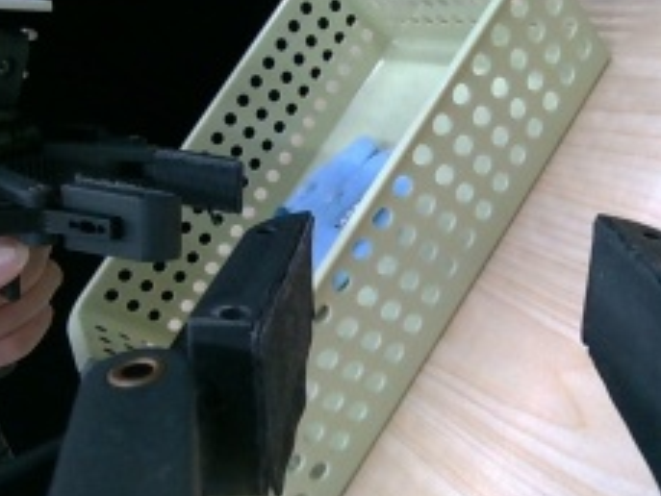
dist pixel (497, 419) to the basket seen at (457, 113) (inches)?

about 4.9 in

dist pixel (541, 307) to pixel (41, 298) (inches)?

about 8.6 in

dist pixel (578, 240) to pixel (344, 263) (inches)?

about 4.0 in

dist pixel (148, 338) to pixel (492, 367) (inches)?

about 9.6 in

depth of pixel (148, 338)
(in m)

about 0.422 m

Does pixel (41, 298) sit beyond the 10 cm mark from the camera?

yes

